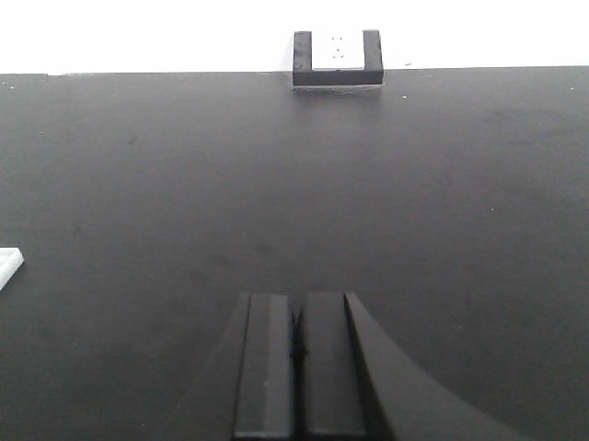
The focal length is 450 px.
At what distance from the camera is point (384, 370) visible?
0.082m

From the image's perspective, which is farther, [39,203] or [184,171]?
[184,171]

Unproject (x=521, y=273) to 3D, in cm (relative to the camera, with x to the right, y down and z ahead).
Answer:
(17.2, 5.2, 34.8)

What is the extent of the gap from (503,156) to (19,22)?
0.808 m

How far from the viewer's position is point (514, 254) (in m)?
0.367

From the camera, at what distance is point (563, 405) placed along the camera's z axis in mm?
255

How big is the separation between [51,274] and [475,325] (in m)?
0.318

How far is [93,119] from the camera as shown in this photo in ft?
2.102

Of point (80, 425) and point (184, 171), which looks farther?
point (184, 171)

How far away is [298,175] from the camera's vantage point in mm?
489

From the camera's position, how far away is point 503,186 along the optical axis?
0.457 m

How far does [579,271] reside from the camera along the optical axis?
0.348m

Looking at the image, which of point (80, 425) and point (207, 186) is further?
point (207, 186)

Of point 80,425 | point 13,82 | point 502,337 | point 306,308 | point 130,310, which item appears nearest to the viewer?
point 306,308

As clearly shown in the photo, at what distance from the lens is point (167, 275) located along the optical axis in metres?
0.355

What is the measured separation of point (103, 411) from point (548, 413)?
0.247 meters

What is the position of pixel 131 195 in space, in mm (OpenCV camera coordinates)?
(-166, -11, 461)

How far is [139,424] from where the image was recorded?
251mm

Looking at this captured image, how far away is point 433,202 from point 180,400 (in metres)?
0.286

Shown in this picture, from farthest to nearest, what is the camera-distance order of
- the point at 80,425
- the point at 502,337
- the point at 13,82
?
the point at 13,82
the point at 502,337
the point at 80,425

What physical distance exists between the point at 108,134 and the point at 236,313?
1.822ft

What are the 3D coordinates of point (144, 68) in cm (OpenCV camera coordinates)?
(-27.5, -25.1, 83.2)
